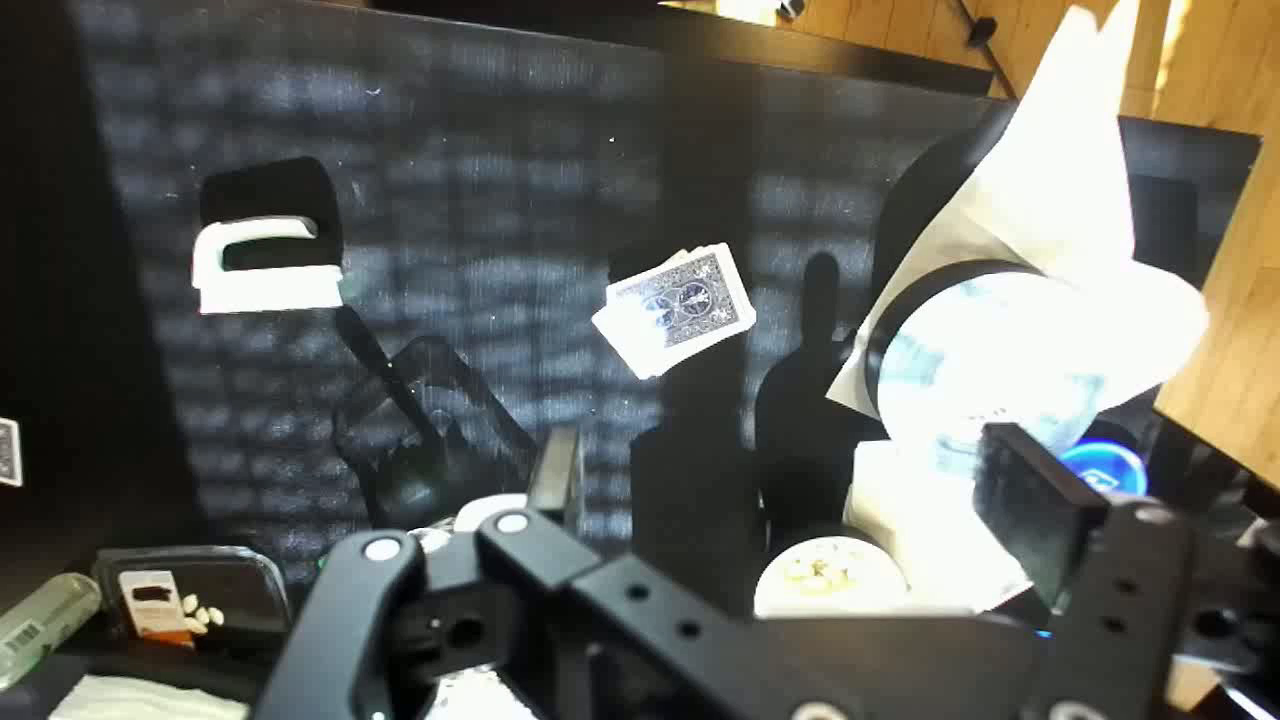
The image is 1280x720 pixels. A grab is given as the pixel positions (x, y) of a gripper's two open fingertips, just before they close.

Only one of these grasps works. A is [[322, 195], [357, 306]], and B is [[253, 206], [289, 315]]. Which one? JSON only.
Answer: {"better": "B", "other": "slips"}

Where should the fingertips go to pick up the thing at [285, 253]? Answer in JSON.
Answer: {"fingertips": [[257, 203], [283, 318]]}

